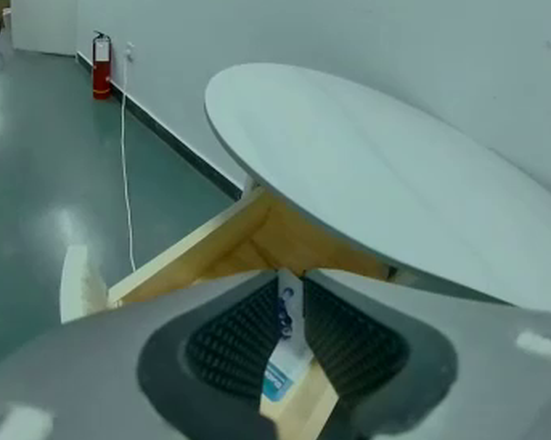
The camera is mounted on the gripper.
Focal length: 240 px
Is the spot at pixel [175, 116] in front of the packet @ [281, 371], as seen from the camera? No.
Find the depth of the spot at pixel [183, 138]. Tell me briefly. The camera is 118.0 cm from the spot at pixel [183, 138].
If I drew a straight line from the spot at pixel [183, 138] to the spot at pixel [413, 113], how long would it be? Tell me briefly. Best guess: 109.0 cm.
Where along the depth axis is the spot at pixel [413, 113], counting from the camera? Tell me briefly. Approximately 48.1 cm.
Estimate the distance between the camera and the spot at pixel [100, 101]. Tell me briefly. 138.9 cm.
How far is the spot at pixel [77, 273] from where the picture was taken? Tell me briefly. 15.0 cm from the camera.
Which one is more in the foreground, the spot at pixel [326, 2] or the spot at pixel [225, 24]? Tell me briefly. The spot at pixel [326, 2], I think.
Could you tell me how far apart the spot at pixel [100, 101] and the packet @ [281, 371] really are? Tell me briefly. It comes to 194.1 cm.
